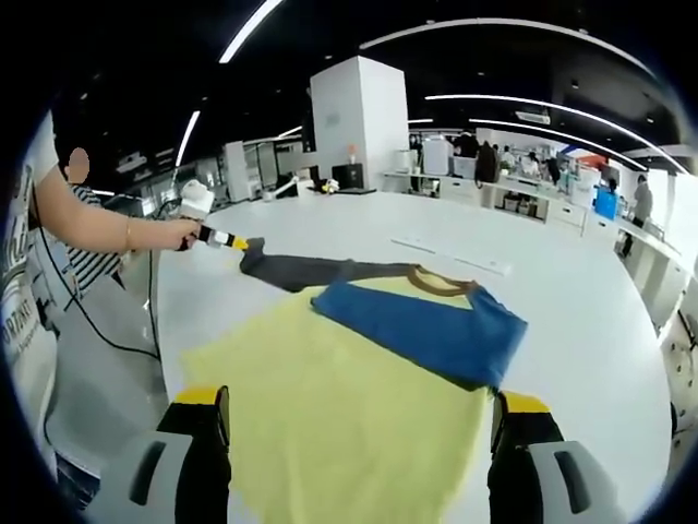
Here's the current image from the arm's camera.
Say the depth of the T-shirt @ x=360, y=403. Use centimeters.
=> Close to 21.2 cm.
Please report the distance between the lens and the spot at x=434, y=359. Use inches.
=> Somewhere near 9.7 in.
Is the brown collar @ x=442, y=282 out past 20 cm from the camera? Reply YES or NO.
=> YES.
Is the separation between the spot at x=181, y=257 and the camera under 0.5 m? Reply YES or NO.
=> NO.
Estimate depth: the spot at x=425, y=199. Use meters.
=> The camera is 1.038 m from the spot at x=425, y=199.
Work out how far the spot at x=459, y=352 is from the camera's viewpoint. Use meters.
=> I'd say 0.249 m.
